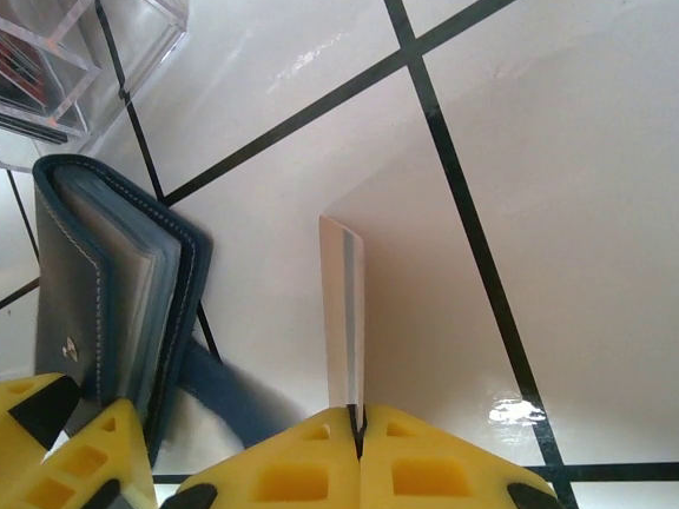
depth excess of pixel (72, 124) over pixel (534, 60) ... 0.085 m.
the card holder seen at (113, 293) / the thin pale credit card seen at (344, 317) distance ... 0.072 m.
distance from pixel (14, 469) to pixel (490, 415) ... 0.149 m.
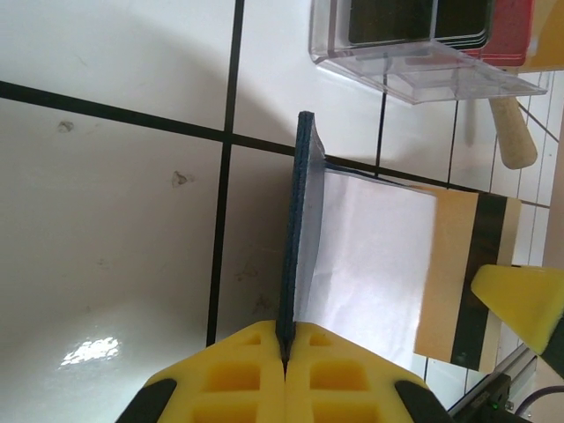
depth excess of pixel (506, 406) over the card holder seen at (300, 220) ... 0.341 m.
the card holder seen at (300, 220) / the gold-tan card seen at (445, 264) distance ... 0.123 m.
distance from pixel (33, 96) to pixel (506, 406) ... 0.545 m.
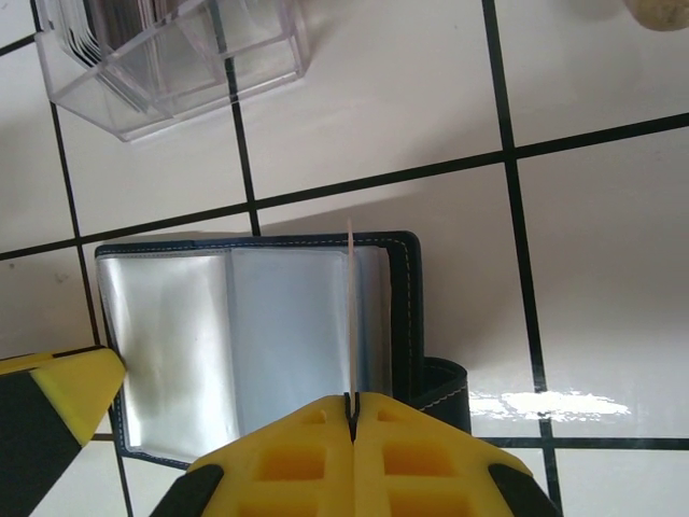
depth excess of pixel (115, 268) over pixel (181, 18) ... 0.071 m.
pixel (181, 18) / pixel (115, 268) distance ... 0.114 m.
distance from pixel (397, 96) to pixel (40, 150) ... 0.180 m.
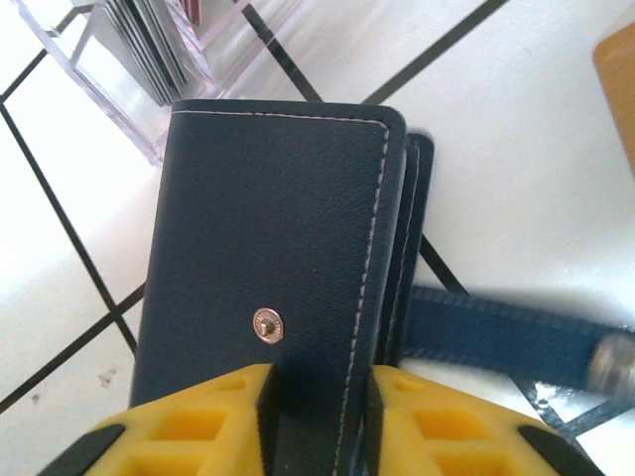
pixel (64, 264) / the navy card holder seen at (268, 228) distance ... 0.100 m.
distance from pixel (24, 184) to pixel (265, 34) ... 0.111 m.
